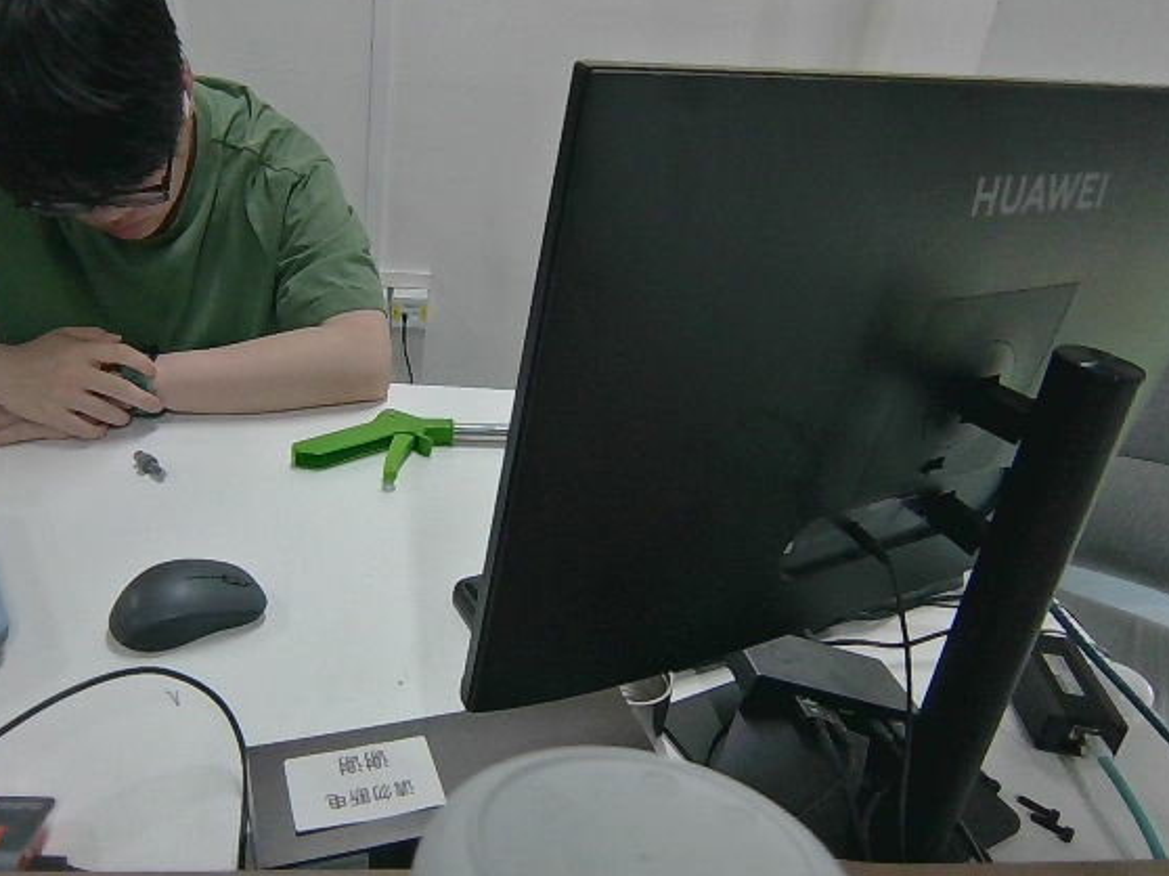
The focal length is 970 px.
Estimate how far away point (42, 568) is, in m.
0.749
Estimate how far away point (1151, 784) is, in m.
0.675
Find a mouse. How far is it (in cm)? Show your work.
Position in the image: (179, 602)
Edge pixels: (110, 623), (251, 577)
Apparent span = sqrt((251 - 110)^2 + (623 - 577)^2) = 148 px
Real span: about 10.2 cm
Distance from the camera = focal length * real span / apparent span = 970 * 10.2 / 148 = 66.9 cm
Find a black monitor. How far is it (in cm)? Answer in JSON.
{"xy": [811, 275], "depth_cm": 41.6}
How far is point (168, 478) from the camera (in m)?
0.873
